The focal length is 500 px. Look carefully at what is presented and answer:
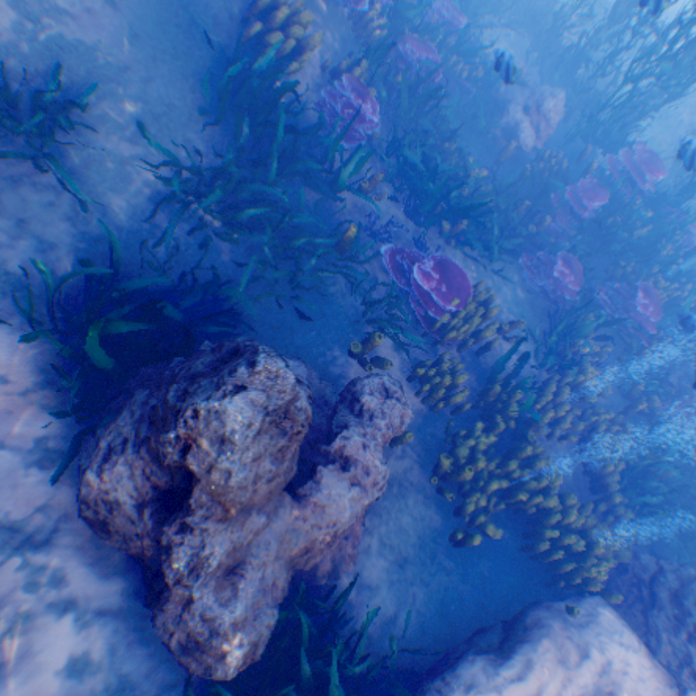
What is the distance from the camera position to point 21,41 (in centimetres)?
608

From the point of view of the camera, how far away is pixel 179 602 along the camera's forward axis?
3.97 m

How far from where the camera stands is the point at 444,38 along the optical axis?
1175cm

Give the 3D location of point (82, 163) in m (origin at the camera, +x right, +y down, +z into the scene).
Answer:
(-3.05, -2.12, 6.30)

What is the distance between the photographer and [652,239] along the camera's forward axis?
36.2 ft

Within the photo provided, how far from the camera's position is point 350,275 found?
7.49 metres

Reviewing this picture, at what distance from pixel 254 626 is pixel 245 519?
939mm

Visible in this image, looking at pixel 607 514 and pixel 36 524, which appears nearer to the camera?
pixel 36 524

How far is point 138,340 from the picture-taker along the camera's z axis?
16.4 feet

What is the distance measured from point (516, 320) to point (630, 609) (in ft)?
16.3

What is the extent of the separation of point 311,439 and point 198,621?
1.87 meters

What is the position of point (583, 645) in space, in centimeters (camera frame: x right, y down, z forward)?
(303, 381, 597)

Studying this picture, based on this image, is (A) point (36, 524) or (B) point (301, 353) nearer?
(A) point (36, 524)

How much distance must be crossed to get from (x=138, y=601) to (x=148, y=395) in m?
1.83

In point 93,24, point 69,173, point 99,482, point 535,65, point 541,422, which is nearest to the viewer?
point 99,482

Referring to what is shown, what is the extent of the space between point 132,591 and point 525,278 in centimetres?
878

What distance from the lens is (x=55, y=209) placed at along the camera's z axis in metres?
6.00

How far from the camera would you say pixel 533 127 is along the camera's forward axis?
12.5 metres

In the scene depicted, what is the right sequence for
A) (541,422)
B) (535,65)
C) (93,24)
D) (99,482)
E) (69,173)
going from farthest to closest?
1. (535,65)
2. (541,422)
3. (93,24)
4. (69,173)
5. (99,482)

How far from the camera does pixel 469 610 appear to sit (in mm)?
6268

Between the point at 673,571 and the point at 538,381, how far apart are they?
12.1ft

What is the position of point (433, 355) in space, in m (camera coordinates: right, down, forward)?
(1.42, 0.14, 8.04)

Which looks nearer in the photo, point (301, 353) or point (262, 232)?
point (301, 353)
